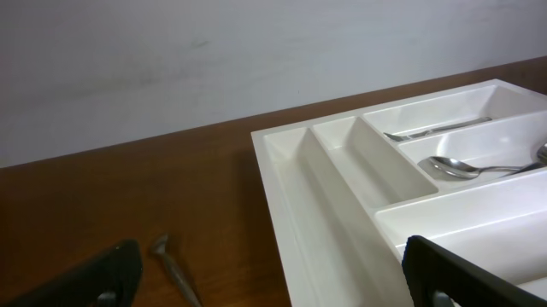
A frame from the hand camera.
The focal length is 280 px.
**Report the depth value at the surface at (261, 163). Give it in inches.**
14.5 in

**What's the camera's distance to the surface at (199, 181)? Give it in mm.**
436 mm

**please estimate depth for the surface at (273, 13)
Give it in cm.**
53.4 cm

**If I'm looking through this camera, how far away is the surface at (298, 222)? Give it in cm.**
33.4 cm

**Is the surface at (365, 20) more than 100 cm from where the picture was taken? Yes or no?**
no

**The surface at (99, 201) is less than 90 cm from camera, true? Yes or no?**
yes

